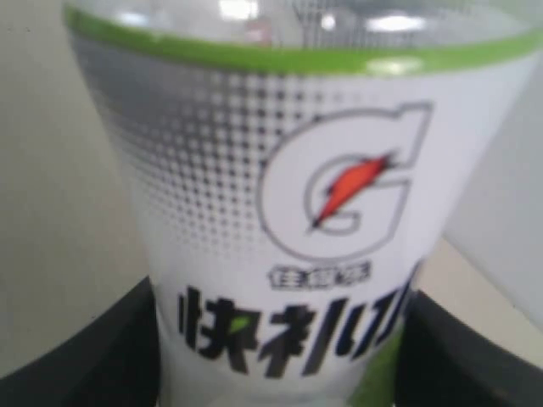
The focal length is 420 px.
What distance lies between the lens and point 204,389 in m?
0.080

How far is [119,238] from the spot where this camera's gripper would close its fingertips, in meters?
0.106

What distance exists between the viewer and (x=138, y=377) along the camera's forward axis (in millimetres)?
91

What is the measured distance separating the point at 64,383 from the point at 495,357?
0.241 feet

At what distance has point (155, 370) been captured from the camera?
0.335ft

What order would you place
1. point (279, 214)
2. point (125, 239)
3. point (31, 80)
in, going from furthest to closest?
point (31, 80) → point (125, 239) → point (279, 214)

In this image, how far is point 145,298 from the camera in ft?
0.326

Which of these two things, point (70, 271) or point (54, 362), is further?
point (70, 271)

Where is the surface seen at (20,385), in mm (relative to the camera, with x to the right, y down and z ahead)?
(-39, 31, 66)

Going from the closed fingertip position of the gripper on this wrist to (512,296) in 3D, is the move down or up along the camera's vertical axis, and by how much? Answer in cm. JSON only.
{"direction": "down", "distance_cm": 4.2}

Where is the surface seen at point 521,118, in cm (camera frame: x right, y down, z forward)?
(16.2, -4.6, 27.3)

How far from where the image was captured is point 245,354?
71 mm

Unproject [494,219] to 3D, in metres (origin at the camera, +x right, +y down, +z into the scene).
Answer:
(0.158, 0.021, 0.297)

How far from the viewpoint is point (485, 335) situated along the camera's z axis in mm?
258

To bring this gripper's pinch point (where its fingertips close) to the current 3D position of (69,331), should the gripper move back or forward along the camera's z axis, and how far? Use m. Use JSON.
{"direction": "forward", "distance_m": 0.038}

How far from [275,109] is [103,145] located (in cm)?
21.0

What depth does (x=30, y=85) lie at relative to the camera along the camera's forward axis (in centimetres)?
25.0

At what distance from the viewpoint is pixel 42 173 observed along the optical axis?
20.6 cm

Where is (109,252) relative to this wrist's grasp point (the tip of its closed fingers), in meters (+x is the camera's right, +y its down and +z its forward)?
(-0.074, -0.005, 0.070)

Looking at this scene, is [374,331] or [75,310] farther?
[75,310]

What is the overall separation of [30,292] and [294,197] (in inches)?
5.78

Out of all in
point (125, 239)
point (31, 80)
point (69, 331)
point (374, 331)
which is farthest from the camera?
point (31, 80)

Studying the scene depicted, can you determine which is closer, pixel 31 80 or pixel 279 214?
pixel 279 214

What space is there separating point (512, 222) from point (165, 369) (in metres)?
0.271

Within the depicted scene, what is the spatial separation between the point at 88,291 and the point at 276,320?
13.1 cm

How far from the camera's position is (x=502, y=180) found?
0.289 m

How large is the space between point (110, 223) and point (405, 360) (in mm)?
152
